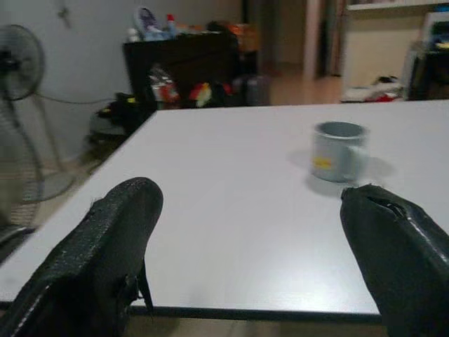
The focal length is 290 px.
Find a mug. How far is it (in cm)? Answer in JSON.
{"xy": [338, 151], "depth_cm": 39.4}
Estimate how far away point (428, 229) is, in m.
0.066
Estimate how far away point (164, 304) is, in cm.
27.7
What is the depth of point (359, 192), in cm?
9.0
